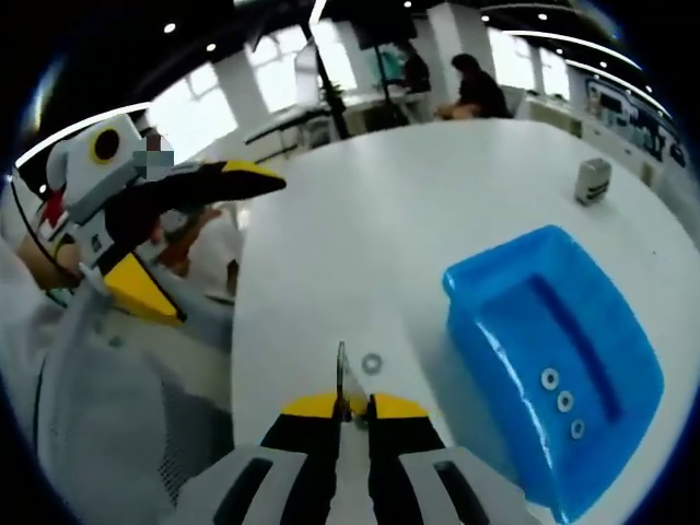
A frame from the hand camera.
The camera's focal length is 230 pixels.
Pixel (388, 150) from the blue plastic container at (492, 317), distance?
~0.417 metres.

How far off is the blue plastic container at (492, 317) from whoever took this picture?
~0.152 metres.

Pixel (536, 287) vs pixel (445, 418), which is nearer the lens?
Pixel (445, 418).

